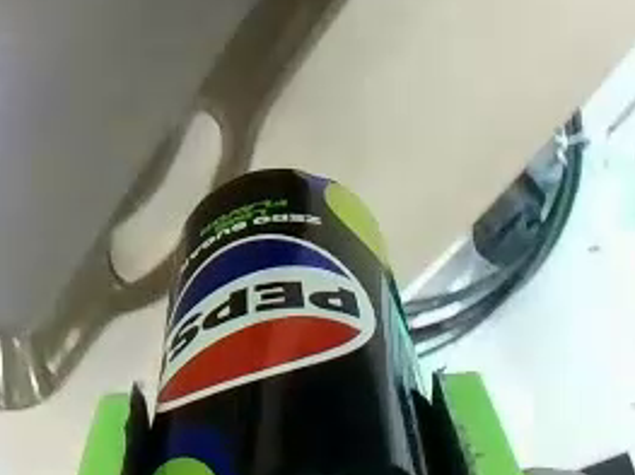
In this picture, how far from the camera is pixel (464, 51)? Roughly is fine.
315 millimetres.

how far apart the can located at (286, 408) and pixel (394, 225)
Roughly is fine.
242 millimetres.

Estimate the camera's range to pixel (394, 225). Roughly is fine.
364 millimetres.

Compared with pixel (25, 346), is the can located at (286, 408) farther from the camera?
No.

